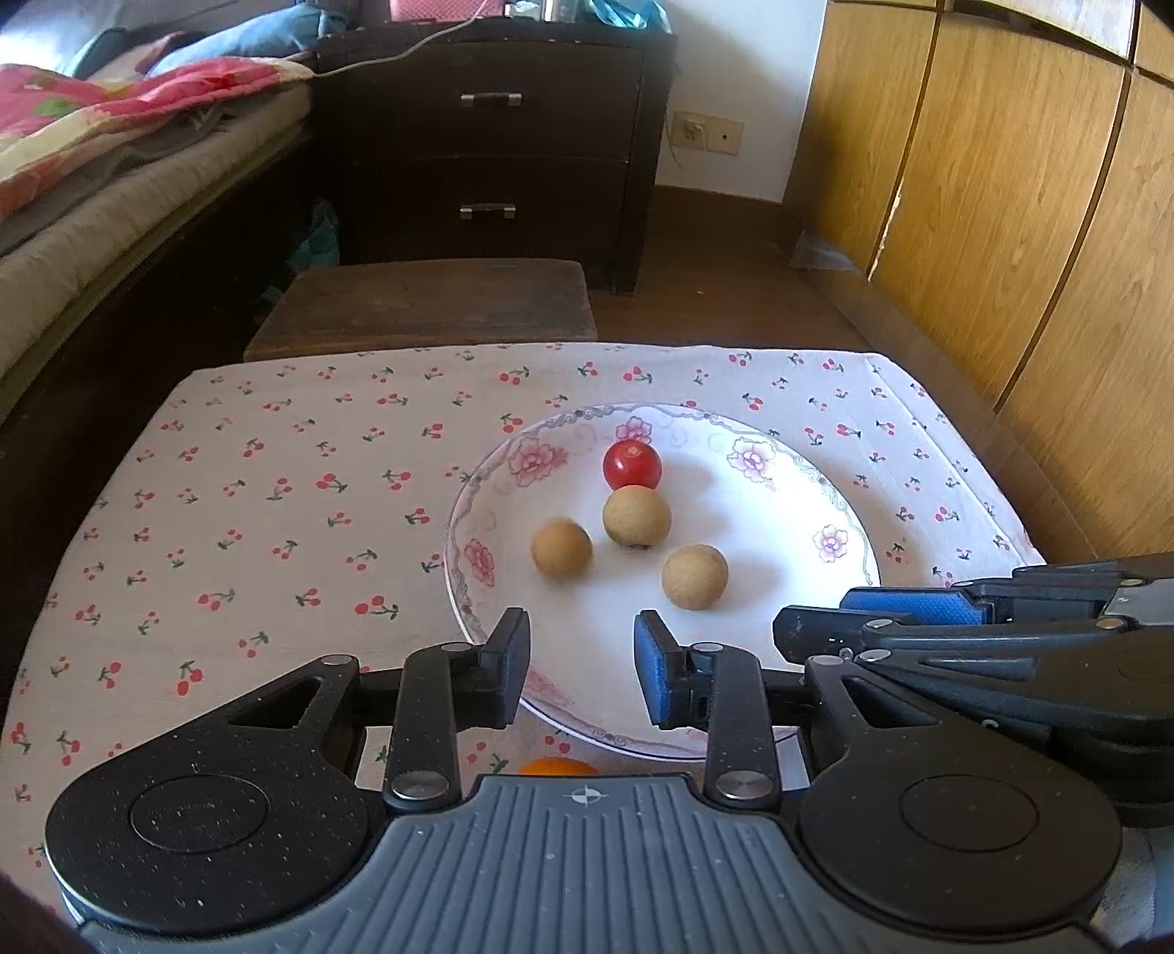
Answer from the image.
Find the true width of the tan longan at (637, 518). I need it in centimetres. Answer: around 3.0 cm
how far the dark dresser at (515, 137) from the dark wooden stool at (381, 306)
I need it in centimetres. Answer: around 51.7 cm
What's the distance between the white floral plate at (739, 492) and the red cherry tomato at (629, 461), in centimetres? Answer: around 6.0 cm
